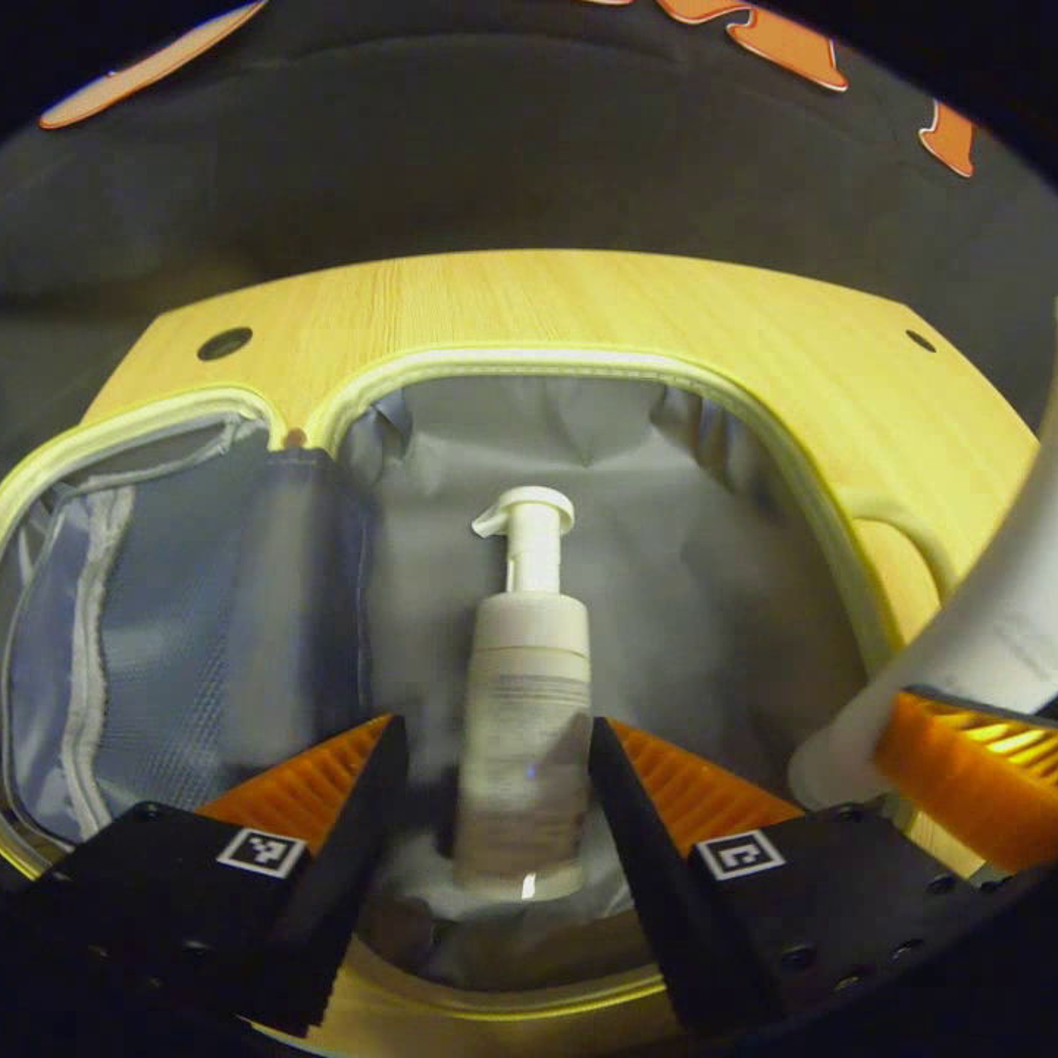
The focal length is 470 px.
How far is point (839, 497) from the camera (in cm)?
16.8
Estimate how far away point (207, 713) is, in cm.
15.3
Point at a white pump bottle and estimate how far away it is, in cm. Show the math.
Location: (529, 670)
Edge pixels: (469, 690), (588, 697)
Span in the image = √((588 − 469)² + (697 − 690)²) = 119 px
Real span ≈ 4.0 cm
Distance = focal length × real span ÷ span in the image = 470 × 4.0 ÷ 119 = 15.8 cm
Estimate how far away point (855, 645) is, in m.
0.153
